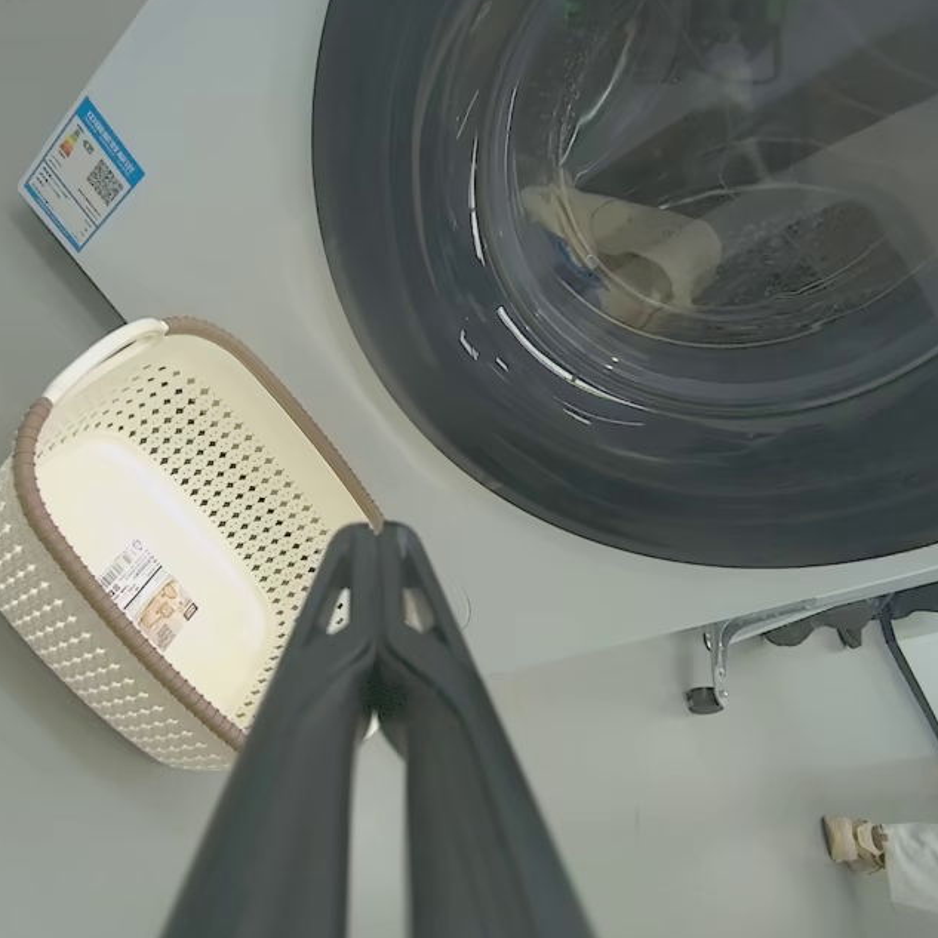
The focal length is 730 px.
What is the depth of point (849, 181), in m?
0.399
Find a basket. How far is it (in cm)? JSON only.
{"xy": [172, 495], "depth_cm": 59.1}
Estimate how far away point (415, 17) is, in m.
0.375
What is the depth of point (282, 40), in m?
0.428
